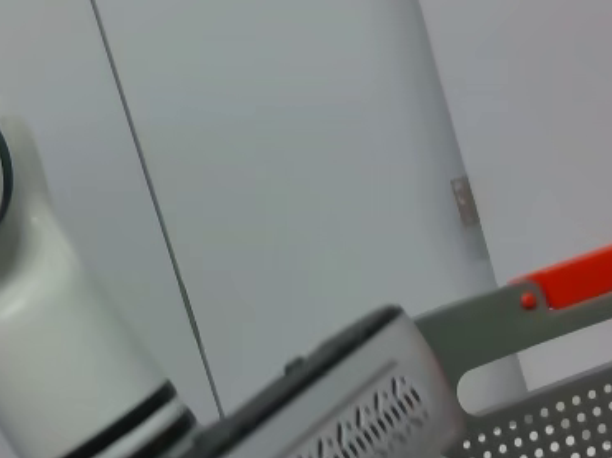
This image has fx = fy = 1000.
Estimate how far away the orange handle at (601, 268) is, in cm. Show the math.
Physical span ≈ 2.4 cm
Edge pixels: (595, 250), (609, 291)
Apparent span = √((609 − 595)² + (291 − 250)²) = 43 px
Distance = focal length × physical span / apparent span = 1000 × 2.4 / 43 = 55.8 cm
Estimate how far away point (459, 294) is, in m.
0.890
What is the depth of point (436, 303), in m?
0.888
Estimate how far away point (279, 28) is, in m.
0.839
